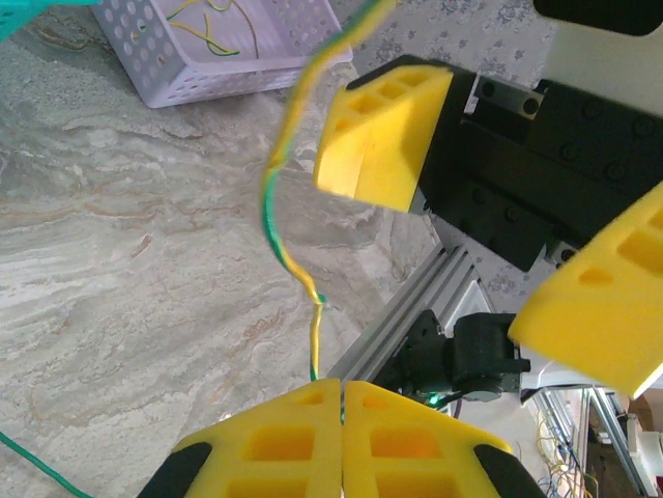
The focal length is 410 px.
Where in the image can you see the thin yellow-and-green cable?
(269, 213)

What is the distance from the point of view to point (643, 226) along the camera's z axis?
0.296ft

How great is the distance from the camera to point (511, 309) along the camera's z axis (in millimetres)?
760

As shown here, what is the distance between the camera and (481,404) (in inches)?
24.85

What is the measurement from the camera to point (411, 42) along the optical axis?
0.670 m

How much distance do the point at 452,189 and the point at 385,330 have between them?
36.4 centimetres

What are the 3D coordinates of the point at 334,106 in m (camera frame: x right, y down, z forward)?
(-0.001, -0.049, 0.139)

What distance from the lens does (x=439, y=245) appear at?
28.27 inches

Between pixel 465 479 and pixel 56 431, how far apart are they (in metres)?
0.282

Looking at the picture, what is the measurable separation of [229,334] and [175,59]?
22.4 centimetres

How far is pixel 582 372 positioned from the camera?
88 mm

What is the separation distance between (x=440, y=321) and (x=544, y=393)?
394mm

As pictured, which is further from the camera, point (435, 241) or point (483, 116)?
point (435, 241)

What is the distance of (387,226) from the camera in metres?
0.590

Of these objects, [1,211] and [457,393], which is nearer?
[1,211]

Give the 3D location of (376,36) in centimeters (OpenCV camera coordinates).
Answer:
(6.9, -36.6, 69.5)

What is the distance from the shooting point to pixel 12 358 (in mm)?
242

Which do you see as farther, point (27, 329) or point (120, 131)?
point (120, 131)
